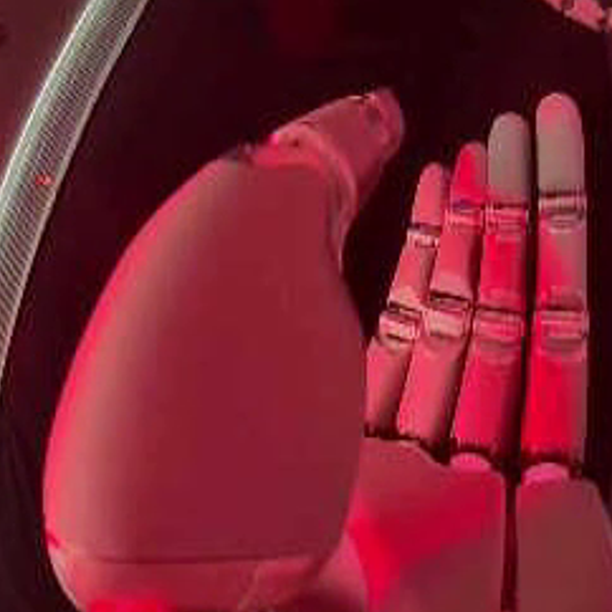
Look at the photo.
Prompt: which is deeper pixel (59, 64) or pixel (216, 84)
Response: pixel (59, 64)

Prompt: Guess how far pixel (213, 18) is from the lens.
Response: 97.8 cm

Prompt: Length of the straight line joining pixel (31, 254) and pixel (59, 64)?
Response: 62.3 cm

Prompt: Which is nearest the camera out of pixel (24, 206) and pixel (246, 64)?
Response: pixel (246, 64)

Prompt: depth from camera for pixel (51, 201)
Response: 107.1 cm

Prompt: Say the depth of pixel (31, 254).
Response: 102.2 cm

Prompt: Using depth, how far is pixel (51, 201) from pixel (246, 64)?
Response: 86.0 cm

